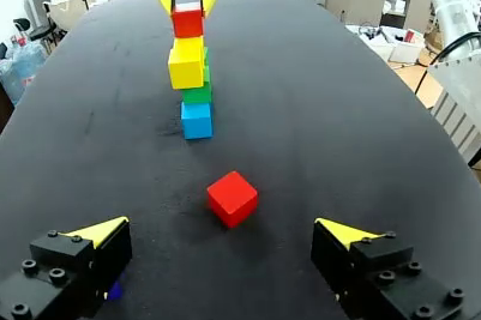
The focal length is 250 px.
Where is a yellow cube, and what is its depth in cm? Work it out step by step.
Location: (186, 58)
Edge pixels: (168, 62), (203, 62)
Span in the image = 203 - 168 = 35 px
Actual span ≈ 3.2 cm
Distance = focal length · actual span / span in the image = 250 · 3.2 / 35 = 22.9 cm
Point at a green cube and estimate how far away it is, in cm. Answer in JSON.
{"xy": [199, 95], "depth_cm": 26.3}
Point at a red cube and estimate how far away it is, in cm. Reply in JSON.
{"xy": [186, 16], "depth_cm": 24.1}
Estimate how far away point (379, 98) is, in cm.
31.7
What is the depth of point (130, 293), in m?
0.163
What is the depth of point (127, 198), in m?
0.226
